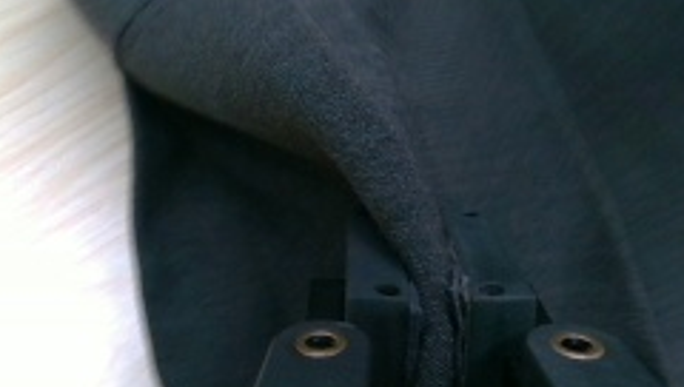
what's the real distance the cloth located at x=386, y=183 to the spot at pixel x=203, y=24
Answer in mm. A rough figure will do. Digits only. 76
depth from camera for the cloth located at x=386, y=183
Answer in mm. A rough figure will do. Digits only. 102
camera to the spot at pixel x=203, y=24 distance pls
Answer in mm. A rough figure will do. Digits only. 152
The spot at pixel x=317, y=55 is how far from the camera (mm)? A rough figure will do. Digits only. 124
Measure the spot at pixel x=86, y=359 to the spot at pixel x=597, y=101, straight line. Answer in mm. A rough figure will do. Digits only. 205
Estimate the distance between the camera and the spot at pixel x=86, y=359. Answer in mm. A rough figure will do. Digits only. 179
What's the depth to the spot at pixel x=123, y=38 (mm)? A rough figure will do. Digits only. 170
